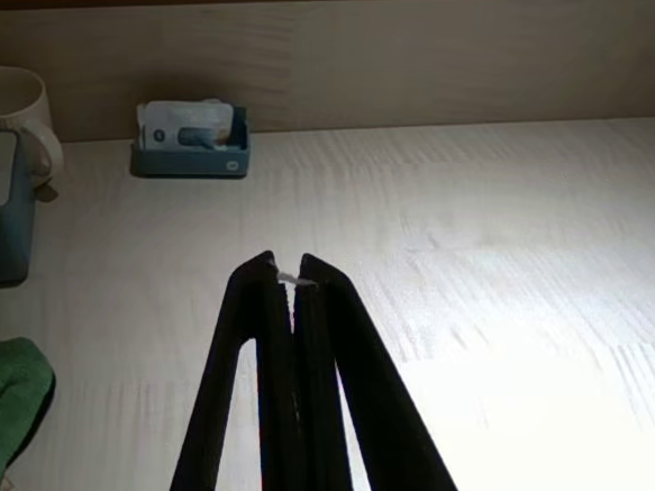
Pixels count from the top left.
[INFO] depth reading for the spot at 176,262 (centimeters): 66.0
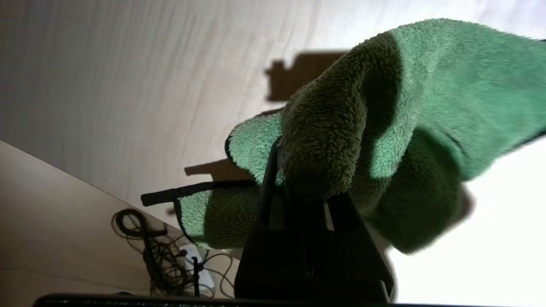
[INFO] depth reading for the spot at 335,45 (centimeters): 20.6
